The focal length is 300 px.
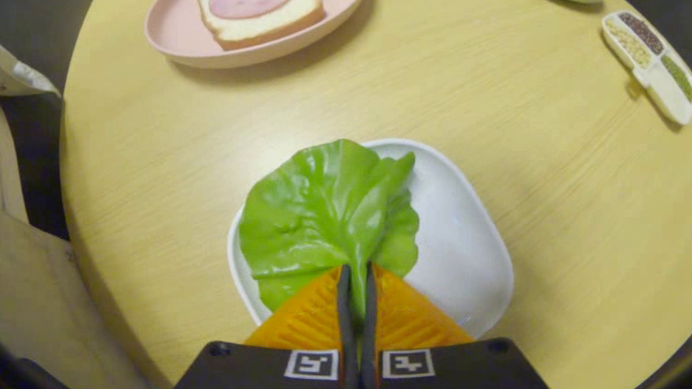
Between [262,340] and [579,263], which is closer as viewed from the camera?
[262,340]

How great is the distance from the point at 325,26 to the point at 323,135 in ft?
0.296

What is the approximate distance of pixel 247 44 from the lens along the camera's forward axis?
7.03 inches

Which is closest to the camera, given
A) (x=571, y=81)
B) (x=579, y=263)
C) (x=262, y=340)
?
(x=262, y=340)

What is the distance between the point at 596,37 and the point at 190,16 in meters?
0.419

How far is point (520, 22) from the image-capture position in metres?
0.203

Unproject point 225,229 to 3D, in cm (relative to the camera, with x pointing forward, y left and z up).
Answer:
(17.9, 7.6, -2.7)

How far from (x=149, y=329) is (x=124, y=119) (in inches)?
7.89

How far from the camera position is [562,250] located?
164 mm

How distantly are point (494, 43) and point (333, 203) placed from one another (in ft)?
0.682

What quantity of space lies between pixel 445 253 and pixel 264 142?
0.456 feet

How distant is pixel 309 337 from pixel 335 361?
0.021 meters

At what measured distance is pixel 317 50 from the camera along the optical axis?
0.209 metres

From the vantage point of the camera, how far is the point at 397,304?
11.3 cm

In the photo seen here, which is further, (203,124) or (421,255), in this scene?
(203,124)

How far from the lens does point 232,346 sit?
0.257 feet

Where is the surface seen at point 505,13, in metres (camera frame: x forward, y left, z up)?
(0.207, -0.154, 0.195)

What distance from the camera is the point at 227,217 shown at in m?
0.181

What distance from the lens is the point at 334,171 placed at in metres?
0.152

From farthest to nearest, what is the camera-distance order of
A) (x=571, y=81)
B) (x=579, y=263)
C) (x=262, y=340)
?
(x=571, y=81)
(x=579, y=263)
(x=262, y=340)

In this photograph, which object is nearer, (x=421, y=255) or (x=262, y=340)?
(x=262, y=340)

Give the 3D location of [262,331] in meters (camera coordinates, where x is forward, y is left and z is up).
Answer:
(0.096, 0.030, -0.058)

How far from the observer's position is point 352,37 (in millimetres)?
212
